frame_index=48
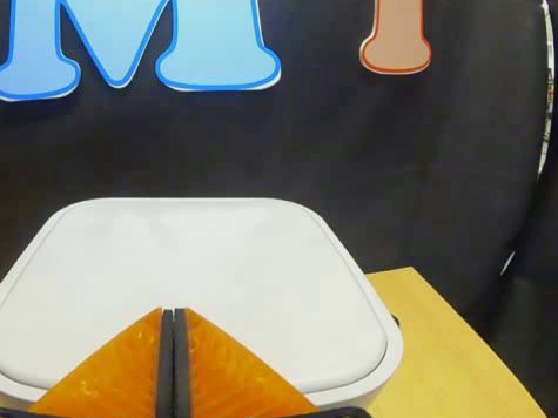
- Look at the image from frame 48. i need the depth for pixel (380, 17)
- 440 mm
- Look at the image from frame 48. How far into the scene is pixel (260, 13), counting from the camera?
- 389 mm
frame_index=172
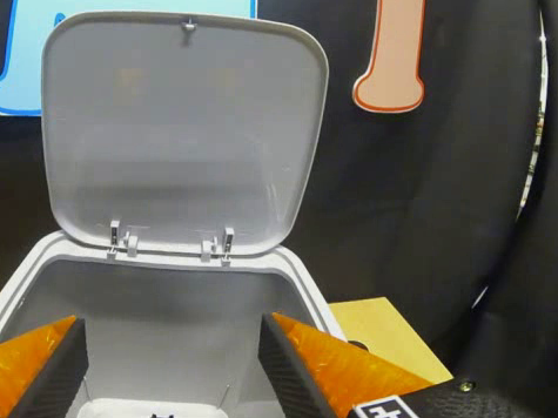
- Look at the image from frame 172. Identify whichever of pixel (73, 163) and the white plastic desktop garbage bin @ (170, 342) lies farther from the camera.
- the white plastic desktop garbage bin @ (170, 342)
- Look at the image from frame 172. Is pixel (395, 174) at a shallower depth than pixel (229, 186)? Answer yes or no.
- no
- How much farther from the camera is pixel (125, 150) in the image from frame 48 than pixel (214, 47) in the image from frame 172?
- 225 mm
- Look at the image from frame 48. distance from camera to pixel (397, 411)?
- 401 mm
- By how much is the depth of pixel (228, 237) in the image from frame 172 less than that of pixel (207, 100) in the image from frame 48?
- 148 mm
